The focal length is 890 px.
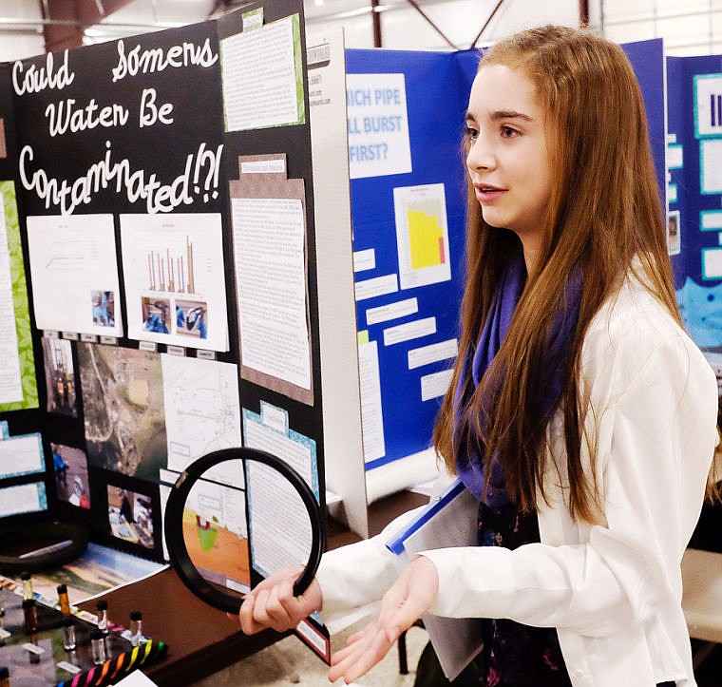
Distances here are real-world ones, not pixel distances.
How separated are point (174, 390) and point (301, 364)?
556 mm

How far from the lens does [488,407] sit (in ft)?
3.84

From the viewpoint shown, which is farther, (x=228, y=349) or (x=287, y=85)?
(x=228, y=349)

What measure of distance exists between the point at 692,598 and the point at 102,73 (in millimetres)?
1827

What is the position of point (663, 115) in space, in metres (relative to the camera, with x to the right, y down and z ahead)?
(0.79, -0.59, 2.32)

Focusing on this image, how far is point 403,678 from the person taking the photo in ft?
8.25

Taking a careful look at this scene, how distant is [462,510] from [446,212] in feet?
4.18

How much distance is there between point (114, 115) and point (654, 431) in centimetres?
148

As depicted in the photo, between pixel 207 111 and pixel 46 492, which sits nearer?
pixel 207 111

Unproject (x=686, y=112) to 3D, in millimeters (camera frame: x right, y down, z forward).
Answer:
(1301, -923, 3553)

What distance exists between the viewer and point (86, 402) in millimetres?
2271

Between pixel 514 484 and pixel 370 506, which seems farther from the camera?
pixel 370 506

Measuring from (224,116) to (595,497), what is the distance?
1.10 meters

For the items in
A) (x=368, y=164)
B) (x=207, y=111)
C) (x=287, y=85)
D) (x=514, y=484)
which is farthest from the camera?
(x=368, y=164)

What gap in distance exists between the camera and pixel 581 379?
1064 mm

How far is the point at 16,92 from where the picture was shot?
7.36ft

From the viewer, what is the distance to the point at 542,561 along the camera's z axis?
1.07 m

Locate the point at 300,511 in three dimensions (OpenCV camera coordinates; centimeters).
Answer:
(-11, 31, 165)

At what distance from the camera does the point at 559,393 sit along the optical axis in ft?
3.55

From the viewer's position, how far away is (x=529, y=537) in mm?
1205

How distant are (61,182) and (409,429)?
1.08 metres

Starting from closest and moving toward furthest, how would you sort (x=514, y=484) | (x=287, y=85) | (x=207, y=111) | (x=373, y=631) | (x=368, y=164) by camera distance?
(x=373, y=631) < (x=514, y=484) < (x=287, y=85) < (x=207, y=111) < (x=368, y=164)

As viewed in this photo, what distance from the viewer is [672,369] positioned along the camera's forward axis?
103 cm
